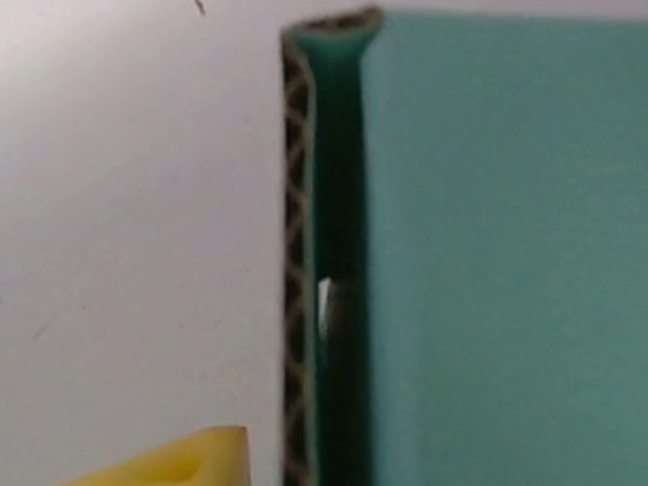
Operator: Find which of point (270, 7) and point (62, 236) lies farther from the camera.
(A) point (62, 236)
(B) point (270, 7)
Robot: B
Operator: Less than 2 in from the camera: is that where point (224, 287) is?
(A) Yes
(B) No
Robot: B
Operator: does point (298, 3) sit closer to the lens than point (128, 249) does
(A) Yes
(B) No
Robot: B
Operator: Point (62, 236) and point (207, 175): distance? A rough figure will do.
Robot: 1 in
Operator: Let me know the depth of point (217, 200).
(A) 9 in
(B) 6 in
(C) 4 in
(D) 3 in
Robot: B
